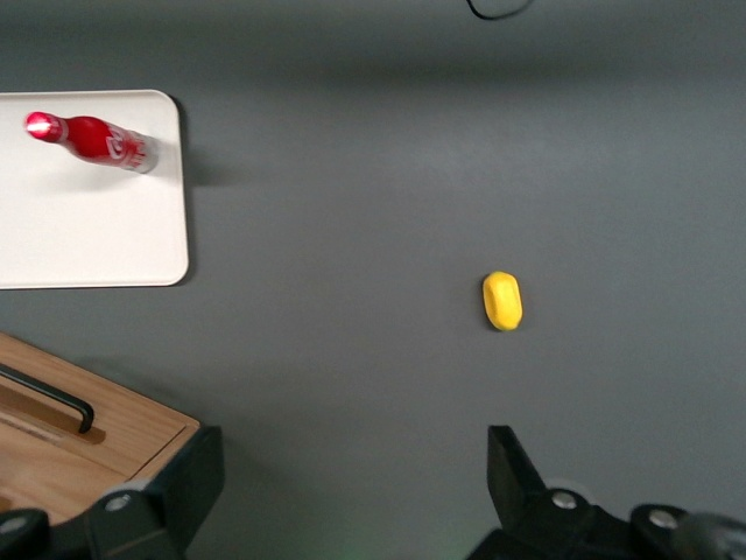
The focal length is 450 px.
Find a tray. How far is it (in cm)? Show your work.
Location: (84, 224)
Endpoints: (90, 91), (94, 286)
Size in the image = sqrt((94 - 90)**2 + (286 - 91)**2) = 195 px
Physical size ~ 26.6 cm
Distance from the camera = focal length * physical size / size in the image = 450 * 26.6 / 195 = 61.4 cm
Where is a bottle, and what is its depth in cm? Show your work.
Location: (91, 139)
Endpoints: (84, 160), (98, 119)
Size in the image = sqrt((98 - 84)**2 + (160 - 119)**2) = 43 px
Physical size ~ 4.8 cm
Distance from the camera = focal length * physical size / size in the image = 450 * 4.8 / 43 = 50.2 cm
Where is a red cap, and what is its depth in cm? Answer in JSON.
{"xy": [44, 127], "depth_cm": 43.8}
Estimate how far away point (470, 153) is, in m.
0.616
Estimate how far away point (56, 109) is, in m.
0.605
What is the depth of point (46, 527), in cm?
9.5
